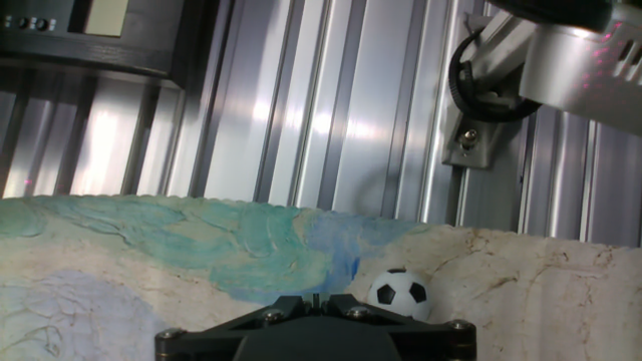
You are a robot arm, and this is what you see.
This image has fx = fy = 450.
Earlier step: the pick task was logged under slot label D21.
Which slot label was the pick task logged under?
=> It was logged under slot label D21.
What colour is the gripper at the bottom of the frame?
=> The gripper is black.
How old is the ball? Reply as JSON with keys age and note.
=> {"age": null, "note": "can't tell the ball's age from a photo"}
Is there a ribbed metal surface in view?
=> Yes, there is.
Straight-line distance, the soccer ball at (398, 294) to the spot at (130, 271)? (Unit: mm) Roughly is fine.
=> 155 mm
